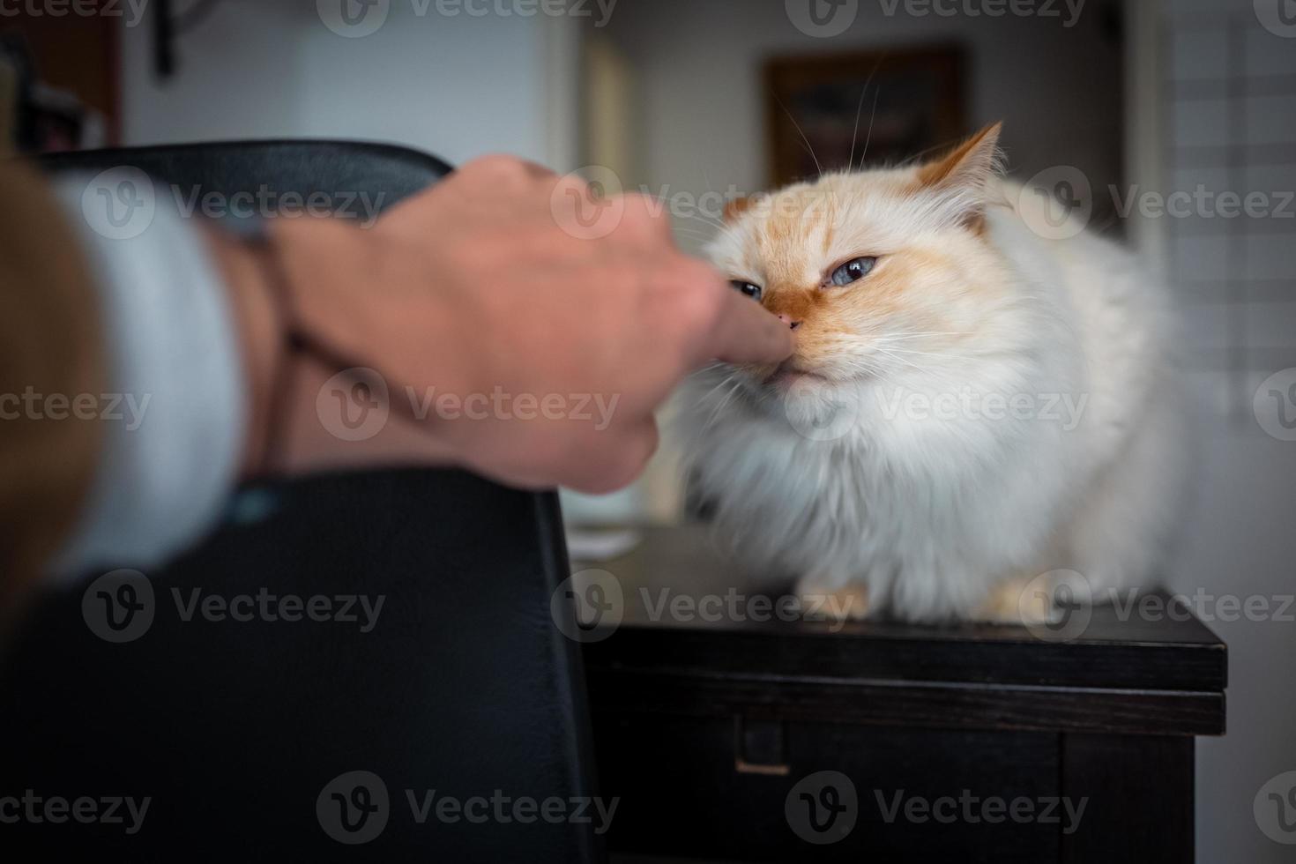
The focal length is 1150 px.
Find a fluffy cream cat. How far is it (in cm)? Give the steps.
Pixel: (939, 397)
Opposite edges: (713, 261), (1172, 517)
Size in pixels = sqrt((1172 - 713)^2 + (517 - 261)^2) = 526 px
True size ≈ 29.0 cm
Distance = focal length * true size / size in pixels = 1150 * 29.0 / 526 = 63.4 cm
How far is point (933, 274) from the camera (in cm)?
62.0
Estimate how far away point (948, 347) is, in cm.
60.1
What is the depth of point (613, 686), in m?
0.605
